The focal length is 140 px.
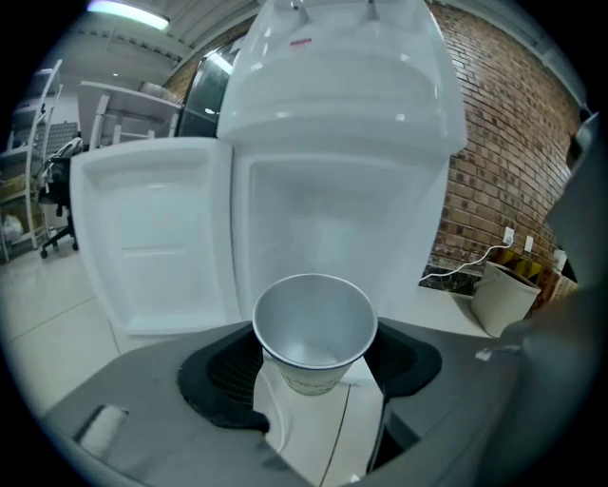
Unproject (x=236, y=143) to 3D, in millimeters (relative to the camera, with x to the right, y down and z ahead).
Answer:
(-91, -132, 152)

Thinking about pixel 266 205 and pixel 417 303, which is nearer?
pixel 266 205

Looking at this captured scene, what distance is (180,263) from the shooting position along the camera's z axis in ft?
0.567

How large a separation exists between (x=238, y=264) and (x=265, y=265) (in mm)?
46

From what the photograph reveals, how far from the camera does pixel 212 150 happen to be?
14.8 centimetres

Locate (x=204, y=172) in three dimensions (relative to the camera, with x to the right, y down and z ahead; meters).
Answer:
(-0.134, -0.096, 0.154)

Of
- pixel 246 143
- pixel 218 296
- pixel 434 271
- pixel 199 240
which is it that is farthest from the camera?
pixel 434 271

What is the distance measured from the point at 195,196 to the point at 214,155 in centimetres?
6.0

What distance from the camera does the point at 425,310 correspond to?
417 millimetres

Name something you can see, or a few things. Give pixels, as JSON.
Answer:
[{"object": "cup", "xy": [313, 323]}]

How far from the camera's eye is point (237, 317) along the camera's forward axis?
9.61 inches

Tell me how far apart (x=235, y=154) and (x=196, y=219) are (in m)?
0.104

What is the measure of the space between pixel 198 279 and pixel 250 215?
133 mm

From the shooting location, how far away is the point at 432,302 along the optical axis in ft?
1.500

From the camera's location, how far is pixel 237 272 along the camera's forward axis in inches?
8.88

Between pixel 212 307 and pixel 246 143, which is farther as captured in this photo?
pixel 212 307

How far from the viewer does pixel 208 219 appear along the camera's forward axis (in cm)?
17.7

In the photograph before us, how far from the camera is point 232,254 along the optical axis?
21.1 cm
